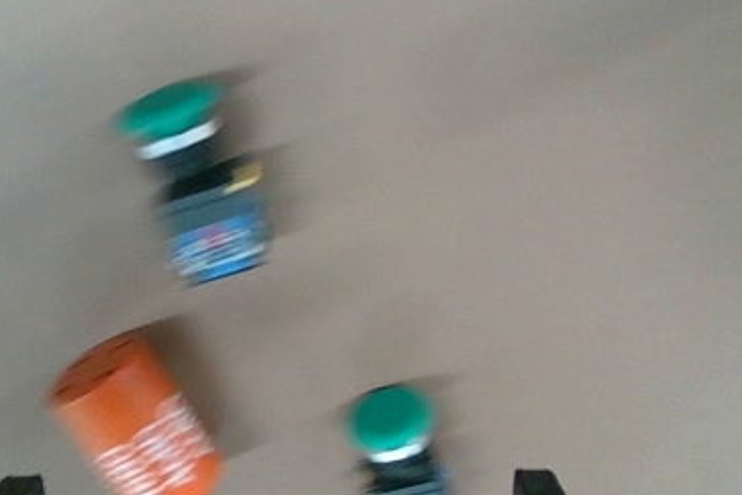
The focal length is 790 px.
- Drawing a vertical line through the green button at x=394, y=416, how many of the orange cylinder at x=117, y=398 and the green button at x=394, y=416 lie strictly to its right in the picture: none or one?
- none
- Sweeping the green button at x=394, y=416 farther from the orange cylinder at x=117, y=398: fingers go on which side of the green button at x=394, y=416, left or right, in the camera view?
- left
